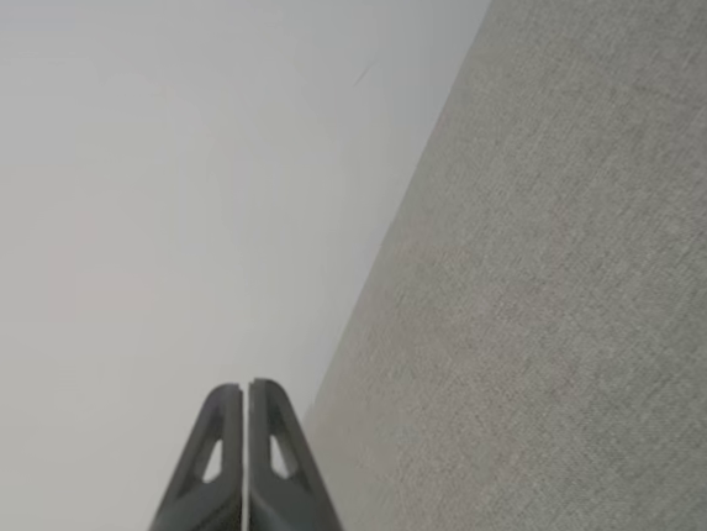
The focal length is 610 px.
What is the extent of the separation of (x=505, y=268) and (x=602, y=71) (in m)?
0.083

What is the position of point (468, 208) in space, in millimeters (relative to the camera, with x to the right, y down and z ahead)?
(55, -28, 319)

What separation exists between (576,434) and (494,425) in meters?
0.043

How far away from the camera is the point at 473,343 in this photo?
0.928 ft

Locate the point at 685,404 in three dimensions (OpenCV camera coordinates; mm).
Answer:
(90, 39, 183)

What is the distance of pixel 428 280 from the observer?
34.2 cm

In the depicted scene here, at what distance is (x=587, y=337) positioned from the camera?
22.0 cm

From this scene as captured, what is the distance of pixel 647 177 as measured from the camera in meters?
0.215

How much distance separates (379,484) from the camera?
13.15 inches

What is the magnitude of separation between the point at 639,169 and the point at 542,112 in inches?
2.83

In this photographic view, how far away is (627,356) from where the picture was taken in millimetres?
204

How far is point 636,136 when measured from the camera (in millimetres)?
225

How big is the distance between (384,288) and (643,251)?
208 mm

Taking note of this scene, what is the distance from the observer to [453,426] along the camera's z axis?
27.9 centimetres

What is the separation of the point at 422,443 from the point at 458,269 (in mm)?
86

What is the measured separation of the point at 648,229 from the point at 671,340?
37 mm

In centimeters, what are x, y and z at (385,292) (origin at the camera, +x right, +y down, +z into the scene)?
(2.0, 1.8, 40.2)

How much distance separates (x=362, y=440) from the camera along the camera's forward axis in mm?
373
